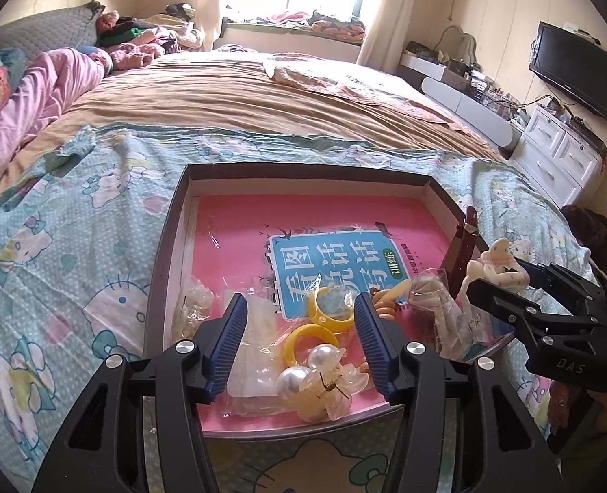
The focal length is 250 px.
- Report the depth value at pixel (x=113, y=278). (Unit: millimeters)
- 159 millimeters
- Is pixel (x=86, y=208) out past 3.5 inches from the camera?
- Yep
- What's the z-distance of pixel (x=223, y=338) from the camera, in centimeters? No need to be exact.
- 8 centimeters
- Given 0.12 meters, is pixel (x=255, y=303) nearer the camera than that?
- Nope
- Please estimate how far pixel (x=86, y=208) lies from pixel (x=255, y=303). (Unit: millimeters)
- 238 millimeters
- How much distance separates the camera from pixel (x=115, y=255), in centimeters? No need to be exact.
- 17 centimeters
